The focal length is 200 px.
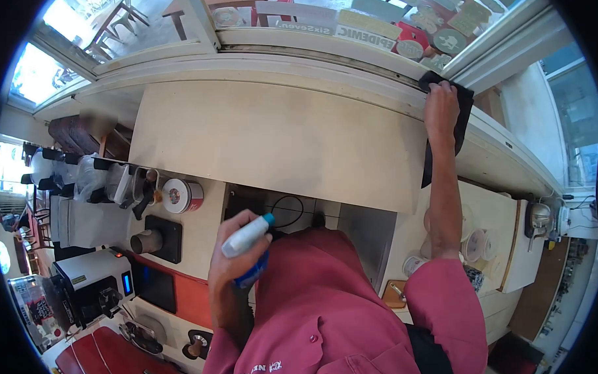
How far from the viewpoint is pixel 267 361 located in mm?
182

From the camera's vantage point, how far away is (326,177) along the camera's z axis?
0.444m

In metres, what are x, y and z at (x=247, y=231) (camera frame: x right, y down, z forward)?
(-0.077, 0.066, 0.291)

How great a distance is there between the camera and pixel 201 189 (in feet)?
1.773

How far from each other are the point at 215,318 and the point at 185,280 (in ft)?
1.077

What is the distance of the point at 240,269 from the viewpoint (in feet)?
0.907

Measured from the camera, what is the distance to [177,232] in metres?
0.523

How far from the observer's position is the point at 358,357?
0.462 ft

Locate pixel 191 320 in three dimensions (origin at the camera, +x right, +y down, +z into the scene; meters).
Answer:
(-0.395, 0.481, 0.543)

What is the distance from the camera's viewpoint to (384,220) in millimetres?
663

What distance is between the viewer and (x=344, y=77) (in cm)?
41.8

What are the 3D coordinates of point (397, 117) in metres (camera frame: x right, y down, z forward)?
(0.241, -0.170, 0.436)

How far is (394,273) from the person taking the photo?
1.954ft
